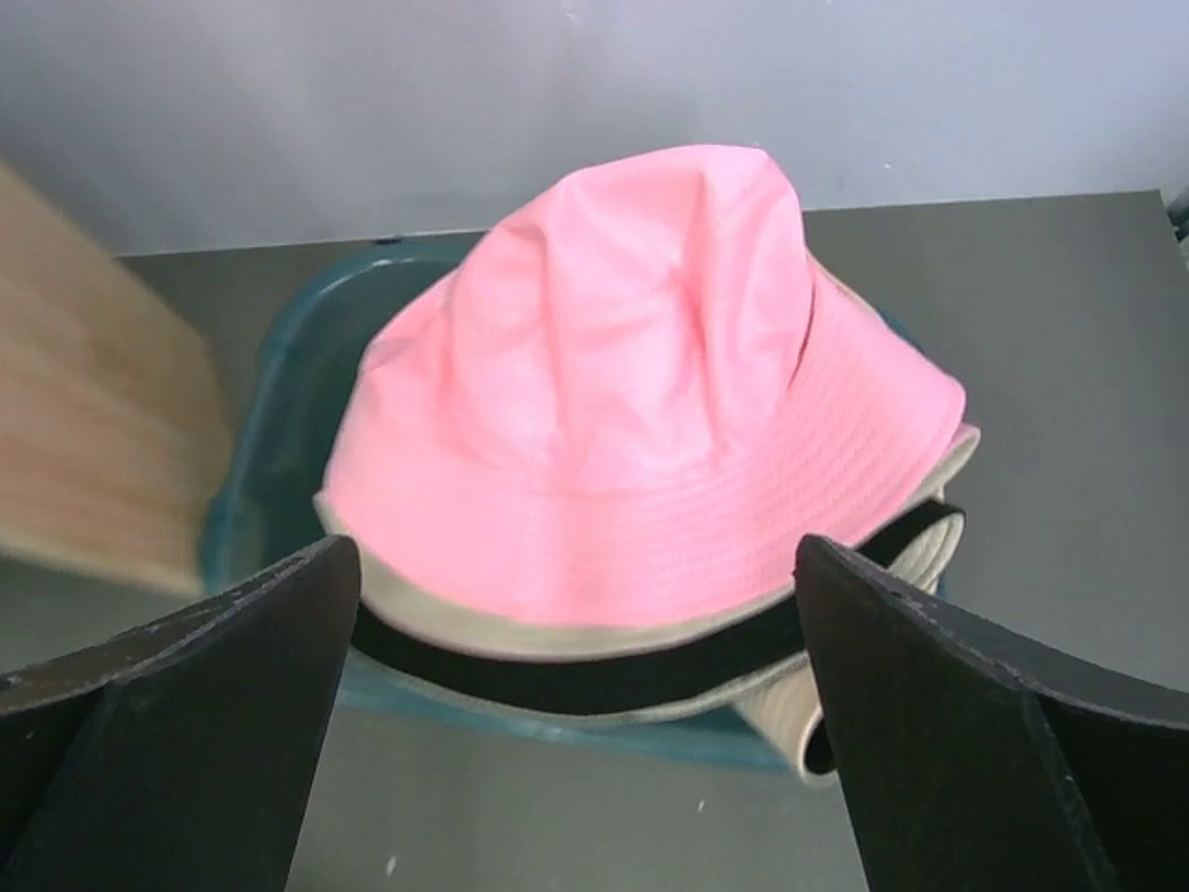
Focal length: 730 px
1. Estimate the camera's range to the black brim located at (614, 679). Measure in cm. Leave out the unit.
32.6
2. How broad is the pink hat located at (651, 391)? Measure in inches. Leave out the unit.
9.1
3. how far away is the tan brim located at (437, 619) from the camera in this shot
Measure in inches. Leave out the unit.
13.9
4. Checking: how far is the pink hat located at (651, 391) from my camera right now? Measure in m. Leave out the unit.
0.328
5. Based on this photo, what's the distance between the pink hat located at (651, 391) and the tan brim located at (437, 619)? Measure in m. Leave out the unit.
0.151
